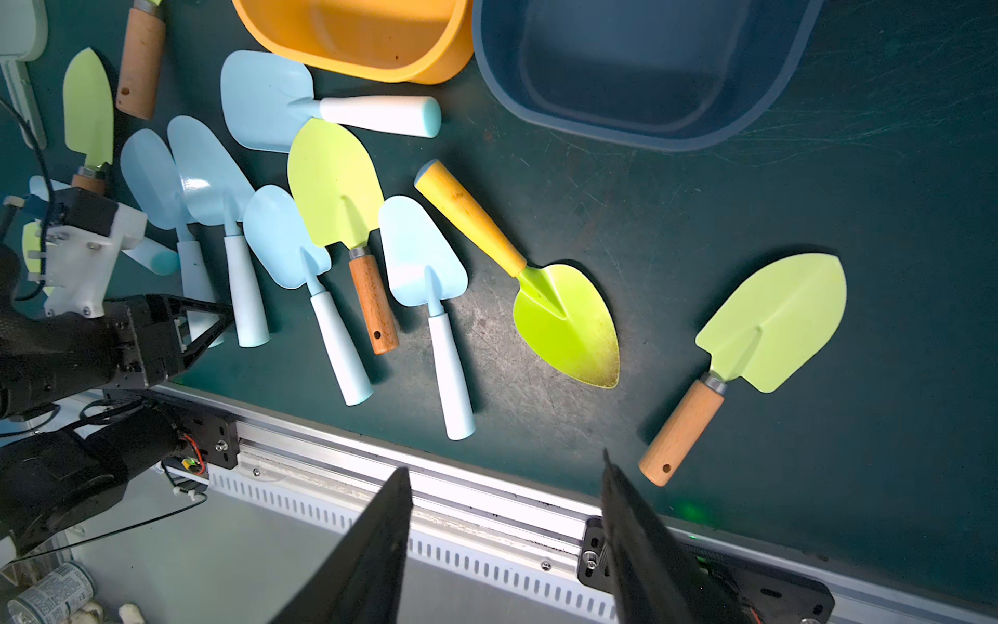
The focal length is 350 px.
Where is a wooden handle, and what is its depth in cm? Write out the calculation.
Position in the image: (691, 417)
Endpoints: (648, 478), (711, 388)
Apparent size = sqrt((711 - 648)^2 + (478 - 388)^2) = 110 px
True size: about 8.0 cm
Distance from the camera = focal length * true size / apparent size = 350 * 8.0 / 110 = 25.5 cm
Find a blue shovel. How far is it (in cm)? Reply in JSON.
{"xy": [292, 258], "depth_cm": 32.7}
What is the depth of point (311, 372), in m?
0.370
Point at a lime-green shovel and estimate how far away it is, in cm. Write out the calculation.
Position in the image: (777, 319)
Endpoints: (704, 326), (764, 392)
Apparent size = sqrt((764 - 704)^2 + (392 - 326)^2) = 89 px
True size: about 6.9 cm
Distance from the camera = focal length * true size / apparent size = 350 * 6.9 / 89 = 27.1 cm
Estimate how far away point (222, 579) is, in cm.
50.5
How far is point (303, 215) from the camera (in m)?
0.302
